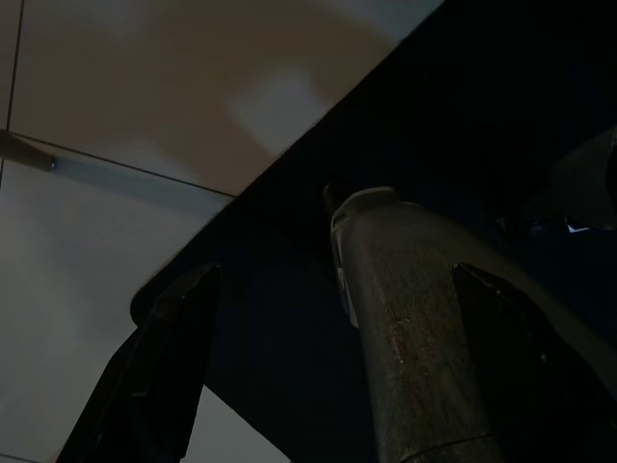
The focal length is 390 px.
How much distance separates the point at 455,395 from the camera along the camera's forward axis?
9.8cm

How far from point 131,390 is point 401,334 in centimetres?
7.9

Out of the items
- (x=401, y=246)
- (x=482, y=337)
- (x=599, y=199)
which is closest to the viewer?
(x=482, y=337)

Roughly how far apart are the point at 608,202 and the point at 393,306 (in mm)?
259

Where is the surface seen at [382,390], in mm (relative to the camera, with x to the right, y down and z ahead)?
(23, 47, 116)

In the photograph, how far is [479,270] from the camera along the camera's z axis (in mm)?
99

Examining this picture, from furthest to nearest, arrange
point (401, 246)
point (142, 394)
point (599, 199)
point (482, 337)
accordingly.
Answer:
1. point (599, 199)
2. point (401, 246)
3. point (482, 337)
4. point (142, 394)

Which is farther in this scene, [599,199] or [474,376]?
[599,199]

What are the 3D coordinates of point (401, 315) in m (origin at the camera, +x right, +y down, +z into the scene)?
(0.030, 0.026, 0.123)

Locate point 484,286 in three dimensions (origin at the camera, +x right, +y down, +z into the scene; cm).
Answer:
(4.2, 1.3, 9.2)

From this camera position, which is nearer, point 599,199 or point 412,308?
point 412,308

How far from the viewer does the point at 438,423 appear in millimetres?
95

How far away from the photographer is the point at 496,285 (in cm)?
9.0

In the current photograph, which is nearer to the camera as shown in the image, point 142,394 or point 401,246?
point 142,394

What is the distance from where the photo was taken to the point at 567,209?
34.2cm

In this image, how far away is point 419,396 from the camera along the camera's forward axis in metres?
0.10

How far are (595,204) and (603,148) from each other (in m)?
0.04

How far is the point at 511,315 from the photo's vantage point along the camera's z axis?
80 millimetres

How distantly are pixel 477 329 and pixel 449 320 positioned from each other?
20 millimetres

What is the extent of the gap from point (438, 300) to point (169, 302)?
0.263ft

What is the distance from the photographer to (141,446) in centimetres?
6.9

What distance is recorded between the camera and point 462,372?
0.333 ft
